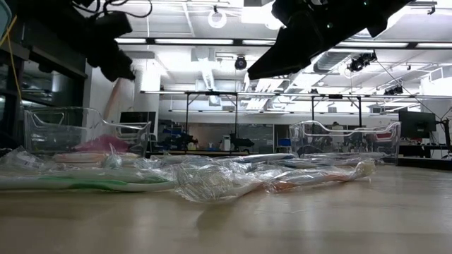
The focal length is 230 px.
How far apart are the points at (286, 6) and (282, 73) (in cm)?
10.9
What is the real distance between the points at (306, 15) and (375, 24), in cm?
14.5
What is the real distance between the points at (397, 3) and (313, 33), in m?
0.173
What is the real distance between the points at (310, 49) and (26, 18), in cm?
42.5
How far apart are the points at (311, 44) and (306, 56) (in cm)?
1.7
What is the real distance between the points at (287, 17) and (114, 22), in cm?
32.3
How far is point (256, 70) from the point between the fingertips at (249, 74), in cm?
3.6
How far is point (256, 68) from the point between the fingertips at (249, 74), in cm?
3.6
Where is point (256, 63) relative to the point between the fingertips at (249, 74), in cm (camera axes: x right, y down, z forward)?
0.7, -0.9, -3.8
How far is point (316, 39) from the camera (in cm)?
28.6
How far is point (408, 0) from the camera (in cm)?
33.9
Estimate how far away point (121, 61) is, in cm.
40.7
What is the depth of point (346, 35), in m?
0.354
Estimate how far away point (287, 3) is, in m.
0.341
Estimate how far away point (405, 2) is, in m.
0.341
